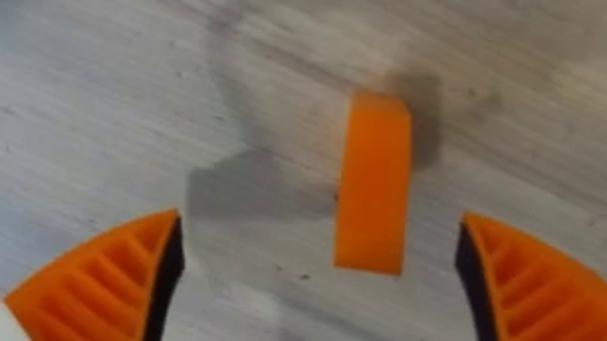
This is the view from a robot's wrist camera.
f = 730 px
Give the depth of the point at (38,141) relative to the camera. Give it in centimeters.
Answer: approximately 28.9 centimeters
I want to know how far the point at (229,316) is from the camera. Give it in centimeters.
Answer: approximately 30.3 centimeters
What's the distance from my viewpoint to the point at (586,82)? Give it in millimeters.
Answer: approximately 272 millimeters
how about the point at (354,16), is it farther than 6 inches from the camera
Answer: yes
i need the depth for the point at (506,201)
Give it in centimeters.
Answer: approximately 28.5 centimeters
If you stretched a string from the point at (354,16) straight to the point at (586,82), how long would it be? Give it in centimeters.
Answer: approximately 9.0 centimeters
